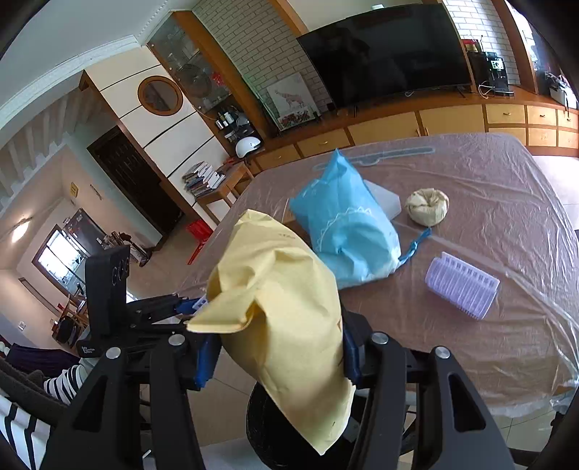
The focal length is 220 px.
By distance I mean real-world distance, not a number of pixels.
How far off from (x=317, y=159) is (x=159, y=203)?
3.19 m

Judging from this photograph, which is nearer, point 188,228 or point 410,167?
point 410,167

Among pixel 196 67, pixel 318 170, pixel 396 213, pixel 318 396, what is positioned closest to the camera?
pixel 318 396

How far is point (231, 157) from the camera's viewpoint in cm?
227.0

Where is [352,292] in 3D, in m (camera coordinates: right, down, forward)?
(0.083, 0.056, 0.238)

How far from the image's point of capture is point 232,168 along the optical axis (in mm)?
2033

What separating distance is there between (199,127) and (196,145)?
9.27 inches

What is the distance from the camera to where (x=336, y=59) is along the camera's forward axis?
3.943 feet

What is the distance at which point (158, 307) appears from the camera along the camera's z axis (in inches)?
9.06

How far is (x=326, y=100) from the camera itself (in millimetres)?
1788

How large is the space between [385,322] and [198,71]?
2.58 metres

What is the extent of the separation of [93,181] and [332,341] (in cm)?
356.3

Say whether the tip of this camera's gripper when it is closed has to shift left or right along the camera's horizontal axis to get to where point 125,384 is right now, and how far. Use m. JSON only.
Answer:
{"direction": "left", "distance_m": 0.054}

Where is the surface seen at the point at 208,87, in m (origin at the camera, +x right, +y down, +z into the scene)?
(-0.736, -1.632, 1.825)

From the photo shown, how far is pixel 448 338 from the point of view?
0.476 ft

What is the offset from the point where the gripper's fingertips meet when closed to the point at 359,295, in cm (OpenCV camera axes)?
(8.8, 2.2, 10.2)

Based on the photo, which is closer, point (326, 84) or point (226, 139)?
point (326, 84)

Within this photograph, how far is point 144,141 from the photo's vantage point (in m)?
1.57

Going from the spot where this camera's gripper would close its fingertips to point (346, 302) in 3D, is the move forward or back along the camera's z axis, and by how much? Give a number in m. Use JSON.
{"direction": "forward", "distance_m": 0.105}

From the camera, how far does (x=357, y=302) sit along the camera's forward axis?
0.746 ft

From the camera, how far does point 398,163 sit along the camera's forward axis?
0.35 metres

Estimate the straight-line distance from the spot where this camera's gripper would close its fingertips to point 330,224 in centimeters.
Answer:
11.5

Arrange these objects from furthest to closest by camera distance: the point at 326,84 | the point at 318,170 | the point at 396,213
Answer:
the point at 326,84 → the point at 318,170 → the point at 396,213

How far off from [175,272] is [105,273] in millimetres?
2378

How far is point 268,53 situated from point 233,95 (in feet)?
1.87

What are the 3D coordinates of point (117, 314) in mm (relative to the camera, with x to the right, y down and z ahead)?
(-146, 65, 155)

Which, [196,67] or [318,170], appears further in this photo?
[196,67]
